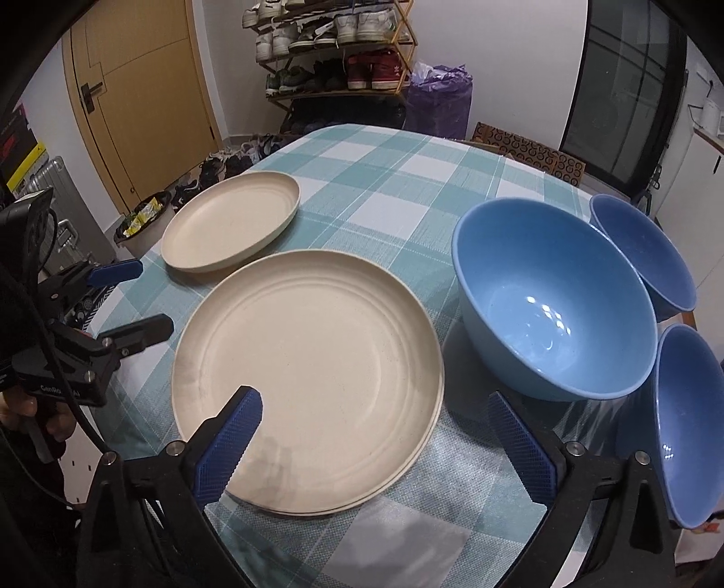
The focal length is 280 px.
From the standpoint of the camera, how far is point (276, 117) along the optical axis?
1.35 meters

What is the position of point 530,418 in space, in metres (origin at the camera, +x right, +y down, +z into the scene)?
(0.054, 0.036, 0.080)

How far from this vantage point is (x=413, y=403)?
0.582 ft

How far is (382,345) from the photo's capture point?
0.21 m

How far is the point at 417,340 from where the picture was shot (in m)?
0.20

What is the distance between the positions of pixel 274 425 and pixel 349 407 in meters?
0.06

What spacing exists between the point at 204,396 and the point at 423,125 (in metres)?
0.97

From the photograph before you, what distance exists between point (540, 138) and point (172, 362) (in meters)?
1.32

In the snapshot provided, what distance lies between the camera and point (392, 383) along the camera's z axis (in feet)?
0.62

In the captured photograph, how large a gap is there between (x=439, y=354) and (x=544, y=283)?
0.438 feet

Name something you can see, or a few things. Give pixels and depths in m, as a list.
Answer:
- big light-blue bowl [550, 289]: 0.218 m
- single plate [231, 222]: 0.312 m

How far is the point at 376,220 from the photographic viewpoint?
12.12 inches

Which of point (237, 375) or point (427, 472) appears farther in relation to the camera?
point (237, 375)

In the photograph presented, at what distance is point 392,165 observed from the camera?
1.283ft

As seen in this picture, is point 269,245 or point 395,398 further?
point 269,245

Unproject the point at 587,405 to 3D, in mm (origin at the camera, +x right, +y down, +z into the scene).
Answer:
(183, 80, 178)

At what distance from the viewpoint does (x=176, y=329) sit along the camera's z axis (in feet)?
0.75

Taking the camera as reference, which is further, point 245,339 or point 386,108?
point 386,108
